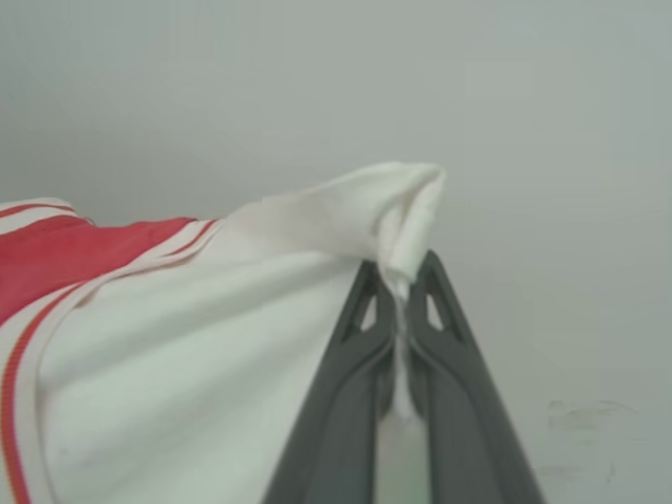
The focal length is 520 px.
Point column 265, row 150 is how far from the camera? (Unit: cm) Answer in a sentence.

I'd say 43 cm.

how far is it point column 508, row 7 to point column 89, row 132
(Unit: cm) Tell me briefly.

roughly 35 cm

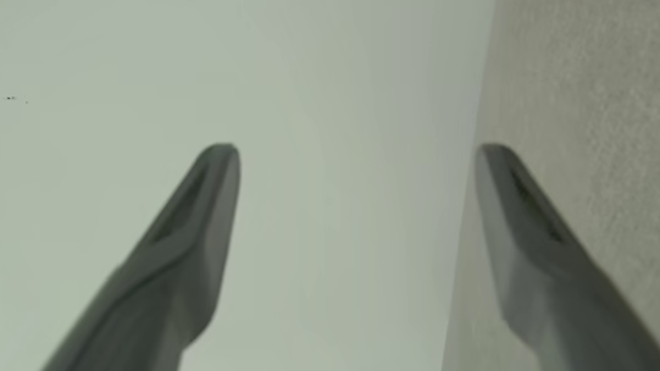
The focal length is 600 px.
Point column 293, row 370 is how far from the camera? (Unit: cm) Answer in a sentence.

I'd say 106 cm.

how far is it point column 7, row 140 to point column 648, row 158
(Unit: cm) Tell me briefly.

roughly 74 cm

